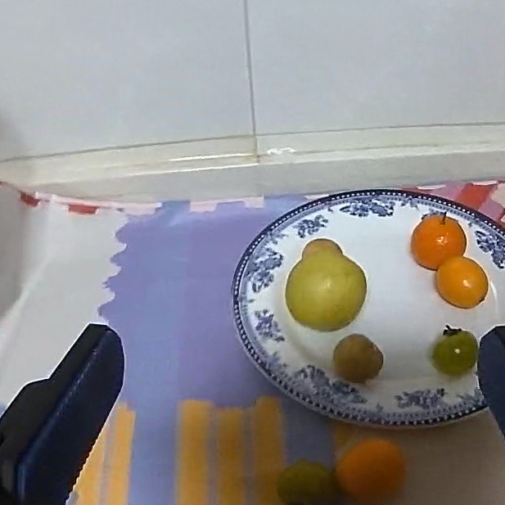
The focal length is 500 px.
If this image were mirrored top-to-bottom, would the large yellow-green fruit located at x=325, y=292 then be to the right or left of the small green fruit located at x=452, y=352? Left.
If this photo were rotated 90 degrees clockwise, would the small green fruit located at x=452, y=352 end up above or below the large yellow-green fruit located at x=325, y=292? Below.
